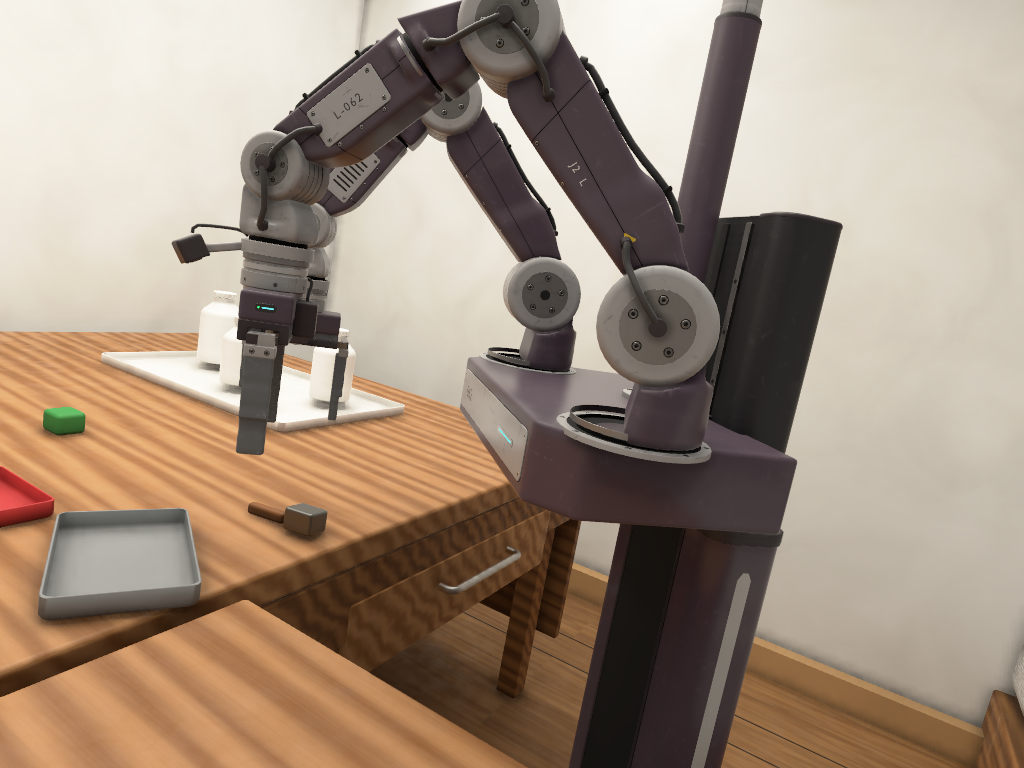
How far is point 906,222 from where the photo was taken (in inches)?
75.61

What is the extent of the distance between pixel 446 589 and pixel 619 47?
6.563 feet

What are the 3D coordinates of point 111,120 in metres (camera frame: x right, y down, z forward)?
(-1.305, -0.859, 2.138)

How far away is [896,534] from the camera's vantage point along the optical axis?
1982 millimetres

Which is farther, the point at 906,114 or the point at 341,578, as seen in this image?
the point at 906,114

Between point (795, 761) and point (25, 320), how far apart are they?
260.7 centimetres

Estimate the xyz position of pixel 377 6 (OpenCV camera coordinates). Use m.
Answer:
(-0.586, -1.644, 2.857)

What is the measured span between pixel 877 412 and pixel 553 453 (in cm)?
175.4

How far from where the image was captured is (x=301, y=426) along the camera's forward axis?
1.45m

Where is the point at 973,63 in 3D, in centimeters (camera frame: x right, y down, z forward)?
(127.9, -88.8, 181.8)

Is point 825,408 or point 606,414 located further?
point 825,408

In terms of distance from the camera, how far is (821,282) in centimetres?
72.2

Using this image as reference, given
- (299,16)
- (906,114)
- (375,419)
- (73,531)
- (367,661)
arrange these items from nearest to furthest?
(73,531) < (367,661) < (375,419) < (906,114) < (299,16)

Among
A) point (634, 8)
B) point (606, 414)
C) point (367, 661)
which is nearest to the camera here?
point (606, 414)

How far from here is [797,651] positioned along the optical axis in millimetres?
2145

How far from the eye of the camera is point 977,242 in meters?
1.84

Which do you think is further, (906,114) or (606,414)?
(906,114)

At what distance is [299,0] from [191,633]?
2.68 metres

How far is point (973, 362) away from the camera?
1860 millimetres

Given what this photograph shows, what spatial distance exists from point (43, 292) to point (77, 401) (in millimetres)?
962

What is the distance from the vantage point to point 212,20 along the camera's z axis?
234.2 cm

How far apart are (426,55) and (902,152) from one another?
1.85 m

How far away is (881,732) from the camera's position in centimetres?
195.4
